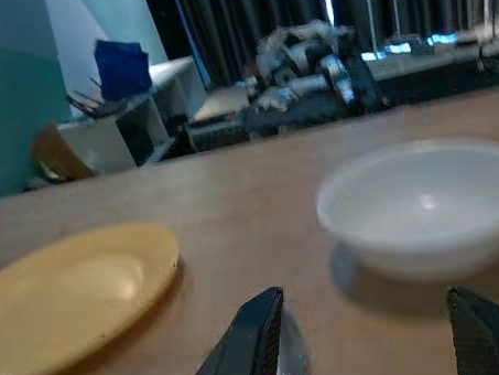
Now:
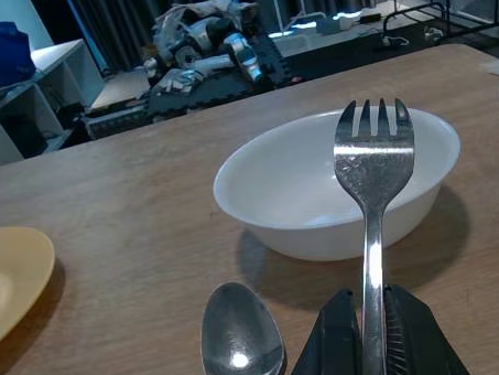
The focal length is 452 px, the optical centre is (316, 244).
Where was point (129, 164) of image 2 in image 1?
[237, 177]
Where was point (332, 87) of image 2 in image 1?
[423, 117]
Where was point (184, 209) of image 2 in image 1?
[284, 219]
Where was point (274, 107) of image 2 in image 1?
[368, 133]
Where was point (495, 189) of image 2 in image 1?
out of view
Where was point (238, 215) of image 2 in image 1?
[336, 229]
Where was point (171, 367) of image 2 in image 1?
hidden
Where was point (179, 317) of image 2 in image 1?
hidden
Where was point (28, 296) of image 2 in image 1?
[157, 279]
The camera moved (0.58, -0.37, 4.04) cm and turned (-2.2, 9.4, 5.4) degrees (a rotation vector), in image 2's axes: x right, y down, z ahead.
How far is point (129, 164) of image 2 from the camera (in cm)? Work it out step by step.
Same point in image 1: (237, 177)
Lens distortion: small
Without the rotation = (237, 177) rotated by (2.2, -9.4, -5.4) degrees = (150, 167)
Parallax in x = 150 - 129 = 21 px
Pixels from centre = 150 - 316 = -166 px
Depth = (focal length * move right - pixels from centre * move ahead) / parallax = (452 * 0.58 - (-166) * 4.04) / 21 = (262.16 - (-670.64)) / 21 = 932.8 / 21 = 44.4 cm
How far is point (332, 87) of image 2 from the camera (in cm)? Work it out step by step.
Same point in image 1: (423, 117)
Lens distortion: small
Without the rotation = (423, 117) rotated by (2.2, -9.4, -5.4) degrees = (335, 95)
Parallax in y = 95 - 87 = 8 px, too small to triangulate
Depth by eye ~ 50.7 cm
